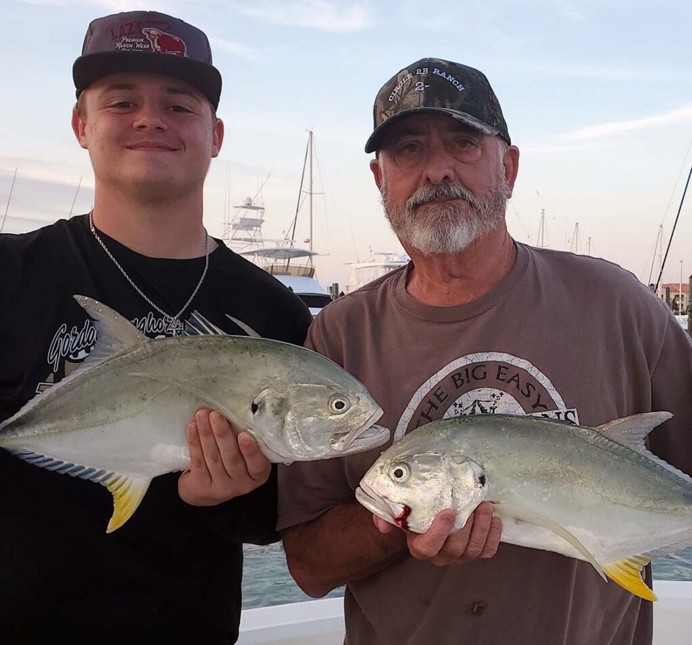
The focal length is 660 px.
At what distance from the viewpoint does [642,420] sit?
216 cm

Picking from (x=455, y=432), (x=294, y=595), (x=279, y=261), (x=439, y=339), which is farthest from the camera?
(x=279, y=261)

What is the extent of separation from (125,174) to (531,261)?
5.45 feet

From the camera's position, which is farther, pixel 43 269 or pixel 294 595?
pixel 294 595

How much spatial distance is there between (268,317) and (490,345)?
3.12 ft

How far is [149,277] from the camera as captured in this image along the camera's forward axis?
2.68m

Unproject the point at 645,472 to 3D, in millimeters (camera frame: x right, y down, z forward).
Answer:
(1005, 504, 2205)

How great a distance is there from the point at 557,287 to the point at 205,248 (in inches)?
58.1

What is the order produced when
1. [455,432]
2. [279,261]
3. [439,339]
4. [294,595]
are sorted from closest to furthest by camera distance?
[455,432] < [439,339] < [294,595] < [279,261]

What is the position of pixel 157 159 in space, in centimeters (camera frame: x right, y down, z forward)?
(-74, -64, 256)

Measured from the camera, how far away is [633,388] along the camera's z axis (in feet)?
8.08

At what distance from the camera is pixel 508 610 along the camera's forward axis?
226 cm

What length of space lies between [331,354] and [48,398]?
1.07m

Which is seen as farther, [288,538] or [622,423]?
[288,538]

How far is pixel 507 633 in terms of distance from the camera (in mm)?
2240

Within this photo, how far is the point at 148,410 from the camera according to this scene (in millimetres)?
2262

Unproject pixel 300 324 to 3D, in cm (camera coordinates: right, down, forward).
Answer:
(-20, 1, 292)

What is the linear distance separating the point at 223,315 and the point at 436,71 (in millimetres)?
1332

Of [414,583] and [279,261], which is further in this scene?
[279,261]

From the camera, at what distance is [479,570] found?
7.63ft

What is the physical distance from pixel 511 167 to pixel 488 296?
0.72 metres

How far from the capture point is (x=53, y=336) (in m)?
2.49

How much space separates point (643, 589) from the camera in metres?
2.12
